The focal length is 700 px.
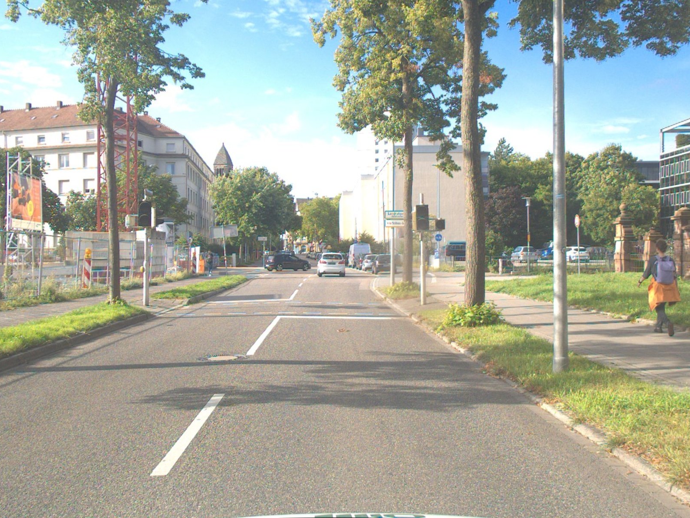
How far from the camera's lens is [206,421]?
666 centimetres

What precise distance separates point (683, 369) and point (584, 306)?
9.26m

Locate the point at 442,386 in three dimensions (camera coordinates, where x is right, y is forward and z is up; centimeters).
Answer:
(122, 871, -151)

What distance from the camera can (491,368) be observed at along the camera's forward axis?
973 centimetres

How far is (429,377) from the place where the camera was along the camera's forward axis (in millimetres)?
9294

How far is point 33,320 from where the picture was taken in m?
16.4

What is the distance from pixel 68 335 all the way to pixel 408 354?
643cm

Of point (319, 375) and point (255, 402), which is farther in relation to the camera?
point (319, 375)

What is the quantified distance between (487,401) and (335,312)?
42.1 ft

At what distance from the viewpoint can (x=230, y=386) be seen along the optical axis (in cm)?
844

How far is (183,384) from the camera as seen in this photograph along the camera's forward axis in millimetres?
8655

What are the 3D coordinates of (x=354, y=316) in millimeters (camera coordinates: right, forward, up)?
(268, 19299, -1506)

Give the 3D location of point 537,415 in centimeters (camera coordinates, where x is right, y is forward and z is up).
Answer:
(197, 716, -153)

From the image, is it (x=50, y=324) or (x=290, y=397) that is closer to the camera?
(x=290, y=397)

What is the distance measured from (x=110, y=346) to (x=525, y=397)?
26.6 feet

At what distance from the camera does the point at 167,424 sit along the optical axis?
21.3 ft

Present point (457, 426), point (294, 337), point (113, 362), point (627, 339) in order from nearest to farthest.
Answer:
point (457, 426), point (113, 362), point (627, 339), point (294, 337)

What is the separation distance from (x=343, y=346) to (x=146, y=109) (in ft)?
28.1

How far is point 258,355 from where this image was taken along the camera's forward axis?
11101 mm

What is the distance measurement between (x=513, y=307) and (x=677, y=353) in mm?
8920

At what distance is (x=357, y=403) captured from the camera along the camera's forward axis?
7.52m

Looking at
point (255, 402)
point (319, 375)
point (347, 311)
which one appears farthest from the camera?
point (347, 311)

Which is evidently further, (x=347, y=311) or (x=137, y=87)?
(x=347, y=311)
